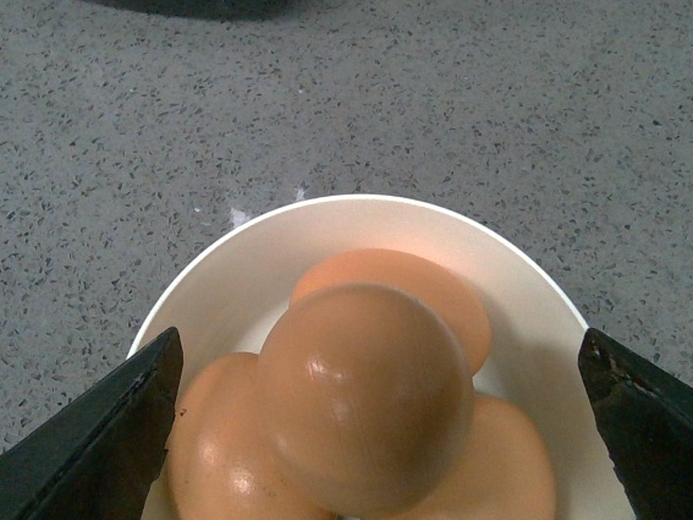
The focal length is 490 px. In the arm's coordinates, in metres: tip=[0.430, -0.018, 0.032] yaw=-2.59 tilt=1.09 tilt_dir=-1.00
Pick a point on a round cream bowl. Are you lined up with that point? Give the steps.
Round cream bowl: at (224, 302)
Spot straight below the gripper: (370, 342)
Error right in the picture ≈ -0.037 m
Error up in the picture ≈ 0.019 m
Picture right, in the arm's axes = (cos(yaw), sin(yaw)) = (cos(-2.59), sin(-2.59)) = (-0.852, -0.524)
Picture up, in the arm's axes = (-sin(yaw), cos(yaw)) = (0.524, -0.852)
Move = error right * picture right + error up * picture up = -0.037 * (-0.852, -0.524) + 0.019 * (0.524, -0.852) = (0.041, 0.003) m
Target = tip + move = (0.430, -0.018) + (0.041, 0.003) = (0.471, -0.015) m
Distance to move = sqrt(0.041^2 + 0.003^2) = 0.041 m
Lined up (within 0.02 m)? 0.041 >= 0.02, so no
